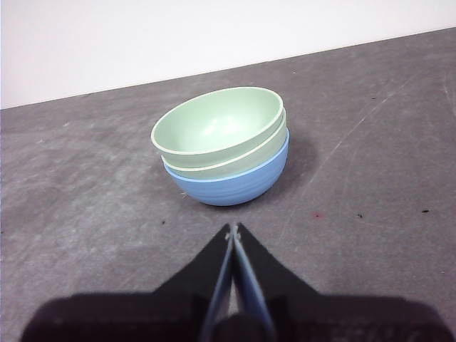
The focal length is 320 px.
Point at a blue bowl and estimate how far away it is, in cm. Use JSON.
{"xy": [236, 189], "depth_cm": 29.7}
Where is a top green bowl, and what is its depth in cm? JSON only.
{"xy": [219, 125], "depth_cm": 38.5}
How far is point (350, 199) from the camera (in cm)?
30.8
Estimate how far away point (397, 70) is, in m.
0.535
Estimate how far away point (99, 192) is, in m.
0.419
